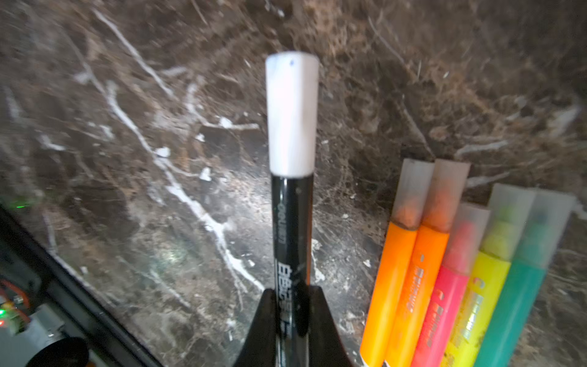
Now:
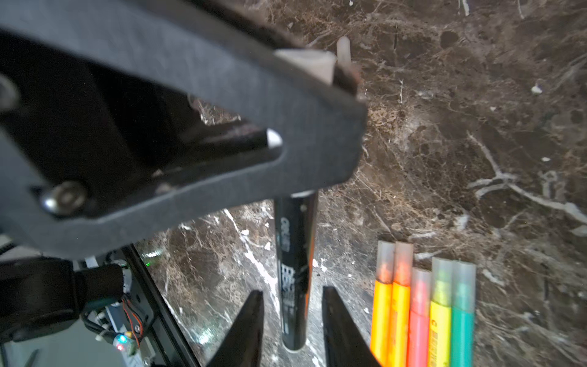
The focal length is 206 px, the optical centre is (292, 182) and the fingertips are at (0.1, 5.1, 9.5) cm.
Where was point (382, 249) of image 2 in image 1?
[409, 173]
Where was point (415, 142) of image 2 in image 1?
out of view
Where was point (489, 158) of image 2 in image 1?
out of view
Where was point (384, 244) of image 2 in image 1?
[414, 164]
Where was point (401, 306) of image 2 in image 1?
[430, 260]
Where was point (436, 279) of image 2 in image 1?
[496, 220]
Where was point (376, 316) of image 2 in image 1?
[385, 275]
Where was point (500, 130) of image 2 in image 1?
out of view
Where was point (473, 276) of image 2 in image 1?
[565, 215]
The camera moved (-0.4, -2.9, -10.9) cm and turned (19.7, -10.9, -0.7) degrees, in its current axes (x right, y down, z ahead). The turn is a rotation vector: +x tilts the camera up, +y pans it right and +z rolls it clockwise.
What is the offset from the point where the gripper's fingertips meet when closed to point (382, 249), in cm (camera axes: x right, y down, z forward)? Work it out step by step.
Match in image 1: (409, 173)
Lens distortion: small
With the camera's turn undone = (409, 173) rotated by (-19.7, 10.9, 0.7) degrees = (476, 252)
Parallax in x = 476 - 382 = 94 px
Pixels from centre = 476 - 292 = 184 px
Depth = (focal length · move right - pixels from centre · move ahead) / parallax = (206 · (-0.4) - 184 · (-10.9)) / 94 = (-82.4 - (-2005.6)) / 94 = 1923.2 / 94 = 20.5 cm
Right of the camera ≈ 9.0 cm
Down from the camera ≈ 6.2 cm
Offset = (right, down, depth) - fingertips = (9.0, 6.2, 20.5) - (0.1, 5.1, 9.5) = (8.9, 1.1, 11.0) cm
Between the fingers? no
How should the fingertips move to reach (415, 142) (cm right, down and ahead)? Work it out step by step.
Match in image 1: out of view, so can't triangulate
Depth by eye ≈ 20.9 cm
Right of the camera ≈ 12.6 cm
Down from the camera ≈ -3.8 cm
Offset = (right, down, depth) - fingertips = (12.6, -3.8, 20.9) - (0.1, 5.1, 9.5) = (12.5, -8.9, 11.4) cm
Between the fingers? no
